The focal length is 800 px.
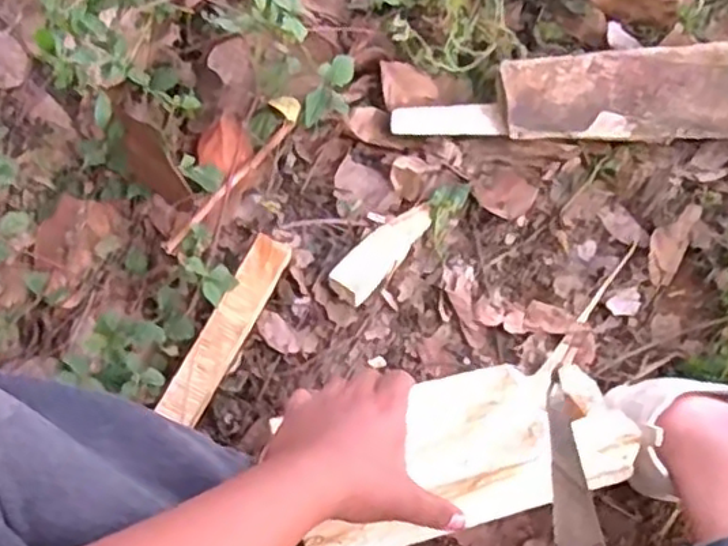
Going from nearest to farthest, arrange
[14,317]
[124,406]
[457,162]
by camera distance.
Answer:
[124,406] < [14,317] < [457,162]

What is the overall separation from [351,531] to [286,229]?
1.014 ft

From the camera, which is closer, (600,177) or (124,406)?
(124,406)

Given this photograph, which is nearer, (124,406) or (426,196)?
(124,406)

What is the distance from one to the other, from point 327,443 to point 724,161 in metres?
0.50

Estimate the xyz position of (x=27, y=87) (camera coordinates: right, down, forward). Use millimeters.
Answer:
(-336, -185, 799)

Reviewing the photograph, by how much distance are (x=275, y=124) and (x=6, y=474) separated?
0.47m

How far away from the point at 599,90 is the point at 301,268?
32.7 centimetres

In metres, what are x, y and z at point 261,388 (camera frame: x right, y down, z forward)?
(-0.091, 0.104, 0.710)

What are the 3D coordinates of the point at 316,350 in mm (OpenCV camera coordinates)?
(-43, 71, 725)

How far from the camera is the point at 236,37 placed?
0.81m

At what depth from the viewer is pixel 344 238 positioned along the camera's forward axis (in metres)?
0.75

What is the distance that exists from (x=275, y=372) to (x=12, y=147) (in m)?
0.34

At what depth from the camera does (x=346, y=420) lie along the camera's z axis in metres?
0.53

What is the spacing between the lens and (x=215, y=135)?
773 mm

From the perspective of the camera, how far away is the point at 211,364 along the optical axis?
2.235 feet

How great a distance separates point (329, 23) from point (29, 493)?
1.856 ft

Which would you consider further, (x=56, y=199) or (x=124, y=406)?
(x=56, y=199)

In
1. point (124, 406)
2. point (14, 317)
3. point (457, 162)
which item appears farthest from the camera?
point (457, 162)

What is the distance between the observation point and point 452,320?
73.5 cm

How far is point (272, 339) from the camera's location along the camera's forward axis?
71.9cm

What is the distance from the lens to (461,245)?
2.507 ft

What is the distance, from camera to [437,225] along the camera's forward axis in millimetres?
760
